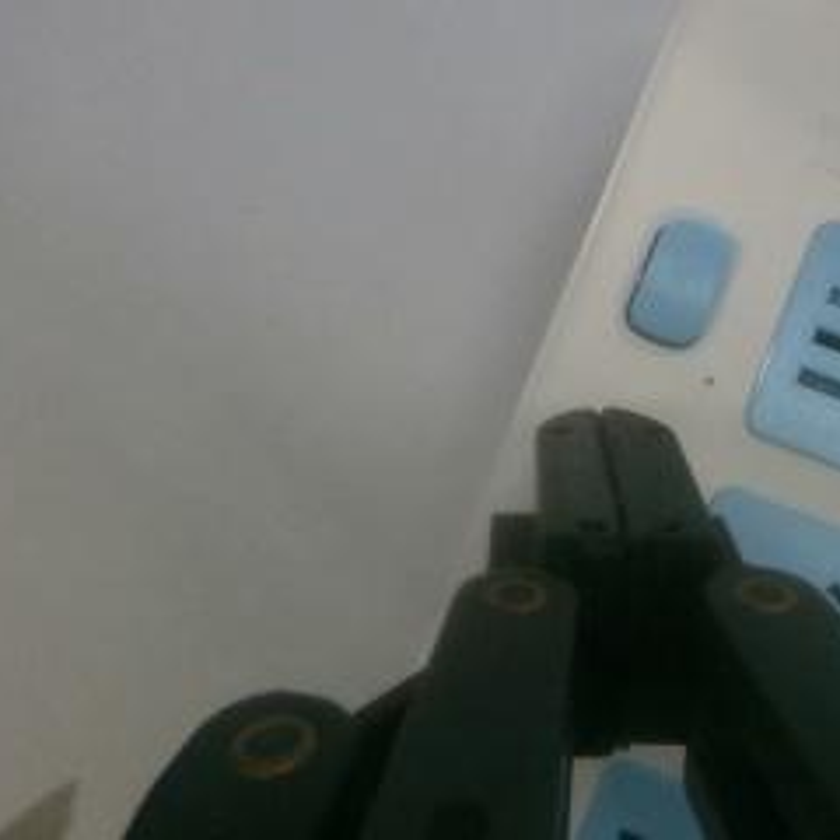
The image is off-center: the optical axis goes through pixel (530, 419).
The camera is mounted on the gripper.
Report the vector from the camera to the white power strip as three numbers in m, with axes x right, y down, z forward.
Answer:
0.042, -0.017, 0.113
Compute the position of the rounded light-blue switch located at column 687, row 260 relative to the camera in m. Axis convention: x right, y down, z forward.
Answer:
0.023, -0.024, 0.113
